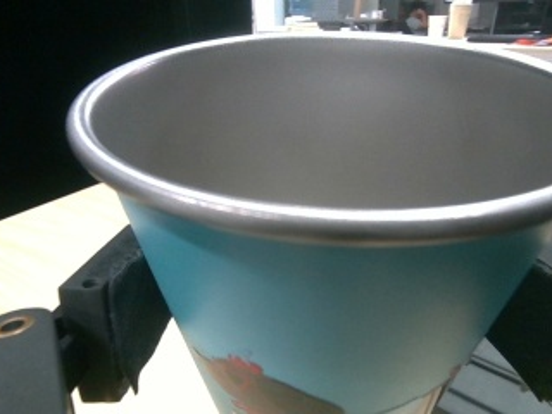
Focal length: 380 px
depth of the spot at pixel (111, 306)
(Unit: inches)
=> 2.5 inches
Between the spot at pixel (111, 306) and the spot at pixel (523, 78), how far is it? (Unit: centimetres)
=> 8.4 centimetres
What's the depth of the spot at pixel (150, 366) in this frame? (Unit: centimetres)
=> 26.2 centimetres
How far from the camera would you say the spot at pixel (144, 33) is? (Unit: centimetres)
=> 119.5 centimetres
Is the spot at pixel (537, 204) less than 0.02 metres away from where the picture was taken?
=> no
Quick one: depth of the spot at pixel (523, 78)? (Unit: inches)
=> 2.7 inches
